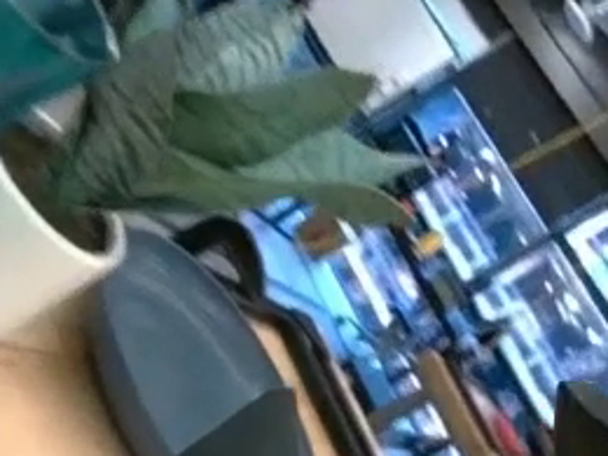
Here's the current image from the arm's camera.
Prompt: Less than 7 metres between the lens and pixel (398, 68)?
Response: Yes.

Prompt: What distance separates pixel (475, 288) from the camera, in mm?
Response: 4121

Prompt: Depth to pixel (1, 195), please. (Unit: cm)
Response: 32.1

